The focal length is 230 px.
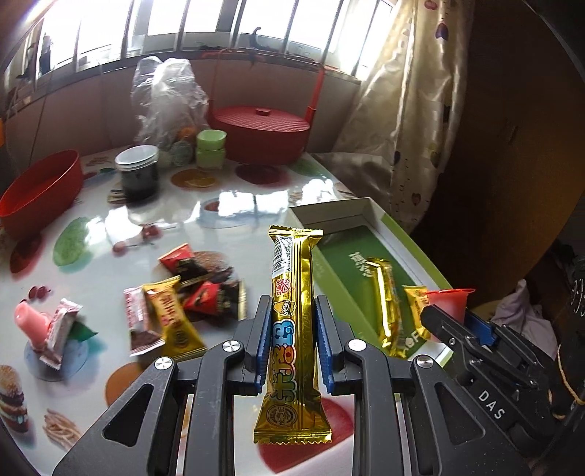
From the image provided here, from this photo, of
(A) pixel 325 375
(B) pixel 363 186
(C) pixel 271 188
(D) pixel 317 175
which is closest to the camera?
(A) pixel 325 375

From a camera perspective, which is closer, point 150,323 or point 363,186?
point 150,323

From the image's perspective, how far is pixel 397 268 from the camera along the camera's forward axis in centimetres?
28.6

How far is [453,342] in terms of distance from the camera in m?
0.111

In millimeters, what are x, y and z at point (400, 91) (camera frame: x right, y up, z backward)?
(355, 497, -535)

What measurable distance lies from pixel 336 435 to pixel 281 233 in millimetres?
174

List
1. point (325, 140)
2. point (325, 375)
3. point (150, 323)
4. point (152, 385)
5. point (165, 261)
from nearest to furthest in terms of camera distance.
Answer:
point (152, 385)
point (325, 375)
point (150, 323)
point (165, 261)
point (325, 140)

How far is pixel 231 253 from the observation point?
25.0cm

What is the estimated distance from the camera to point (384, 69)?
1.718 ft

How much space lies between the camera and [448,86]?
410mm

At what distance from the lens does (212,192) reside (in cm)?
32.4

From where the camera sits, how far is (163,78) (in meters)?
0.262

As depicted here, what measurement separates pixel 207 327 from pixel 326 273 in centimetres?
12.7

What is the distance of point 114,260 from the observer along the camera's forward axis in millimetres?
201

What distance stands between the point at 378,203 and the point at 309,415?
64.6 cm

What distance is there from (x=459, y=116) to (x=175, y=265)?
778 millimetres

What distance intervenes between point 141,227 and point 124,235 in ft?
0.086

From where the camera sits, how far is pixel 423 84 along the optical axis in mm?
456

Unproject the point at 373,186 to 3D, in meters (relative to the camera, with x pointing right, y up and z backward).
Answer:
(0.250, 0.176, -0.626)

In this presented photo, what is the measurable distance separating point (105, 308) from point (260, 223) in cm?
21.9

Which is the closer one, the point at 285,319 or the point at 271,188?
the point at 285,319

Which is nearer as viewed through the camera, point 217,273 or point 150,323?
point 150,323

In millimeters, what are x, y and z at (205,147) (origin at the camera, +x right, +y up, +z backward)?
(-143, 165, -332)
